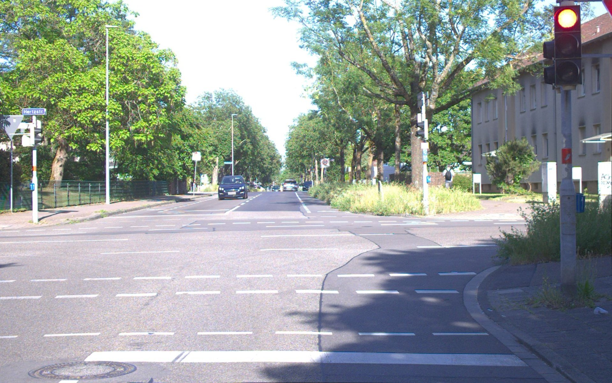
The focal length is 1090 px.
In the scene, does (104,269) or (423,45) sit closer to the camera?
(104,269)

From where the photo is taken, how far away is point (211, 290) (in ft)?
44.5

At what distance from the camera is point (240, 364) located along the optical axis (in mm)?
8472

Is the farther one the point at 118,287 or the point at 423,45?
the point at 423,45

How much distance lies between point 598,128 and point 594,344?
144 ft

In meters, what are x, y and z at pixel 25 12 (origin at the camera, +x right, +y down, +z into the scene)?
(-14.01, -8.73, 55.00)

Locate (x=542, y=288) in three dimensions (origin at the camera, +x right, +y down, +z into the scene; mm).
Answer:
(2866, 1208, 13150)

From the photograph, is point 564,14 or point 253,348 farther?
point 564,14

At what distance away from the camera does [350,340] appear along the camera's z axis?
9.67 meters

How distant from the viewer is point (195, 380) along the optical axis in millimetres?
7855

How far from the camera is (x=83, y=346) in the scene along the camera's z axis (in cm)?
942

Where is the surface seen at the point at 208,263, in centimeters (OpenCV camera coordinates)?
(-154, 121, 1764)

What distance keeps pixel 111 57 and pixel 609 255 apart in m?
47.0

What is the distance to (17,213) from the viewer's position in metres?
36.6

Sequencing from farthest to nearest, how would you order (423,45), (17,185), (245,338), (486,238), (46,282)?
(17,185), (423,45), (486,238), (46,282), (245,338)

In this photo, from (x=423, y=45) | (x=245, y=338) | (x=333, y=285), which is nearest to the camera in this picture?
(x=245, y=338)

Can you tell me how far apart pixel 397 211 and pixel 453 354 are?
26182 millimetres

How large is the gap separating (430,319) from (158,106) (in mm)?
44592

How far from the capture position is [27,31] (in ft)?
201

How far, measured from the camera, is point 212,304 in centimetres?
1211

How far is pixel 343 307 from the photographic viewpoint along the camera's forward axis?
39.1 ft

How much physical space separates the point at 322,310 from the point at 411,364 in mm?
3127

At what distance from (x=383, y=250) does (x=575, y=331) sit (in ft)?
32.5
